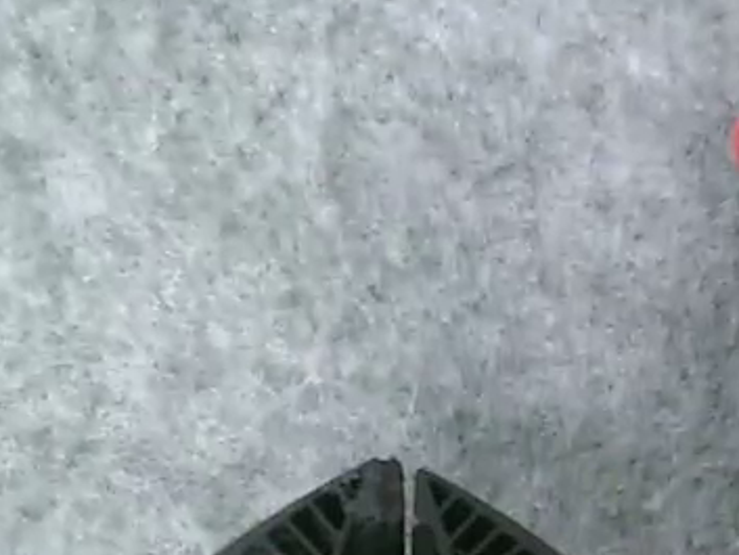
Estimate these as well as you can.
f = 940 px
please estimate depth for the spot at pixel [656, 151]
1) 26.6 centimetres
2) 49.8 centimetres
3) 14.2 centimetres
3) 14.2 centimetres
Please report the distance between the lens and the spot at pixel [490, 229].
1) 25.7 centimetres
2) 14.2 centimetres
2) 14.2 centimetres
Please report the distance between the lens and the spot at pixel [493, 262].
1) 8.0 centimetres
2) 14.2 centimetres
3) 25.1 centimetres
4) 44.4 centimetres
2) 14.2 centimetres
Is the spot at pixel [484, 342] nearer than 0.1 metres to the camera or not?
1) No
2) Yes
1) No
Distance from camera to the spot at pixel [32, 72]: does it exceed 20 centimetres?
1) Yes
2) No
2) No
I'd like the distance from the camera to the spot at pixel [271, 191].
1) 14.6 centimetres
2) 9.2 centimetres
1) 14.6 centimetres
